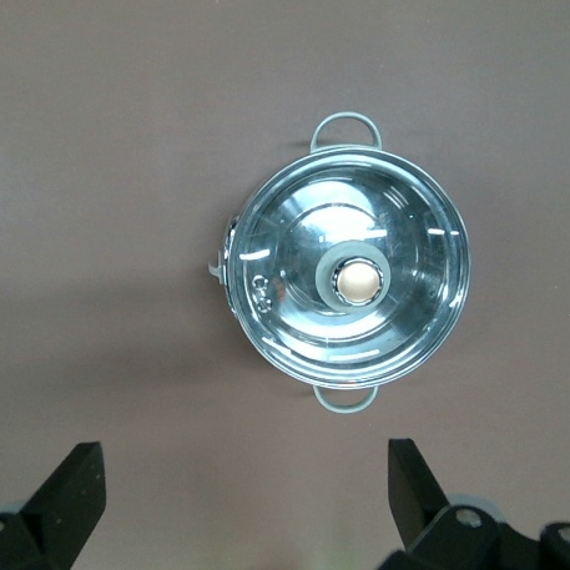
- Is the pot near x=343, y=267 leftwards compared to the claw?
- No.
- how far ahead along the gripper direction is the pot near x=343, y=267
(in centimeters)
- 28.3 centimetres.
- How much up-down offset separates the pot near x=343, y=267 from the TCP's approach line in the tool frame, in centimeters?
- Up 3.2 centimetres.
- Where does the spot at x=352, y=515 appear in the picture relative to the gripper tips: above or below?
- Below.
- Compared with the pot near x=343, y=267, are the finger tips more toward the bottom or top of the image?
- Bottom.
